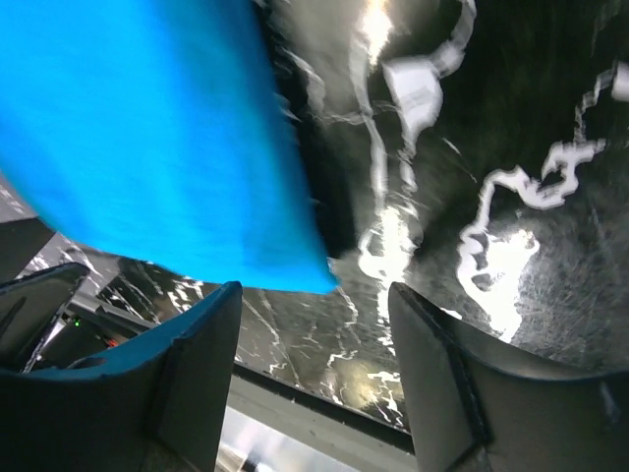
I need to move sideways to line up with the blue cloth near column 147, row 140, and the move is 58 millimetres to the left.
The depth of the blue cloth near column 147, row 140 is 133 millimetres.
